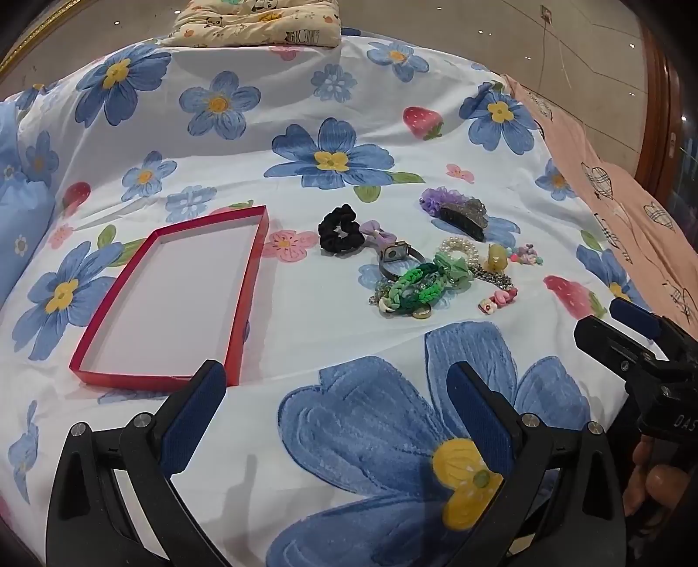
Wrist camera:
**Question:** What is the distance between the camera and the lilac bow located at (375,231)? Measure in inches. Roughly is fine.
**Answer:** 13 inches

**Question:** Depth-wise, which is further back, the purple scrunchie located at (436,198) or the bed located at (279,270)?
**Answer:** the purple scrunchie

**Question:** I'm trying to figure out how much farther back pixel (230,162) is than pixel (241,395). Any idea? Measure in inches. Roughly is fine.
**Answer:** 14 inches

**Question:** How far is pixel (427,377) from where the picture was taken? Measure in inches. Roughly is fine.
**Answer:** 7 inches

